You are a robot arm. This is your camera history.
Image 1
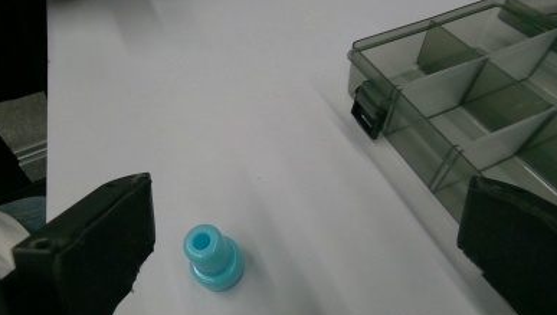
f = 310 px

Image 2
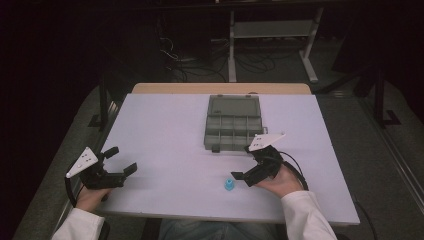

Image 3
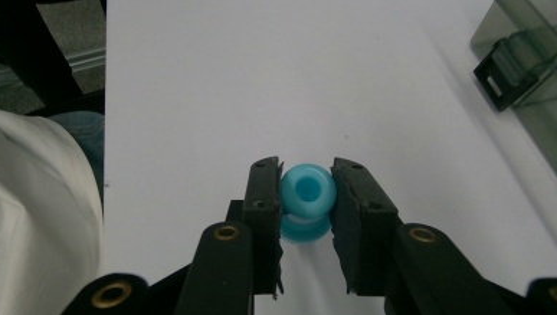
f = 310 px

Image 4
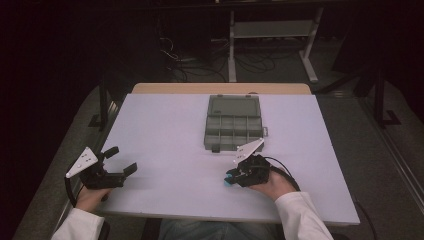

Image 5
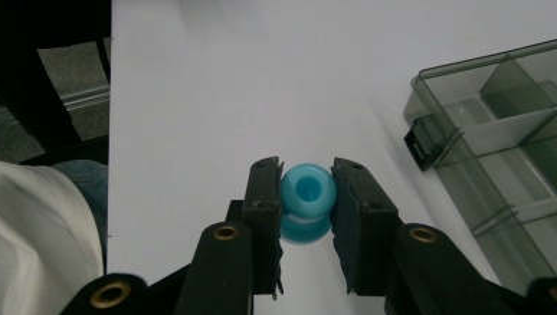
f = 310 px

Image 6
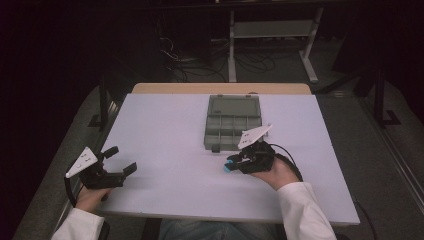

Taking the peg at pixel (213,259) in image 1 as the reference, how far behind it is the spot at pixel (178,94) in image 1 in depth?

around 4.6 inches

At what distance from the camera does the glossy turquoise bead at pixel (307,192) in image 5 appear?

around 3.8 inches

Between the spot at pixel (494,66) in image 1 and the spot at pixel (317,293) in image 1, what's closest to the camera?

the spot at pixel (317,293) in image 1

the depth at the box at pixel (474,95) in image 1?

around 8.1 inches

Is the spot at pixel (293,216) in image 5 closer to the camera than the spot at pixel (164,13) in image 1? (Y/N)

Y

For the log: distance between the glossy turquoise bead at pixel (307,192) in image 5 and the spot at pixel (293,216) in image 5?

around 0.3 inches

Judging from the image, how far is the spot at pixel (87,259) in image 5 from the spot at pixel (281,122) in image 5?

around 8.6 inches

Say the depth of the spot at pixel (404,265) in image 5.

around 2.5 inches

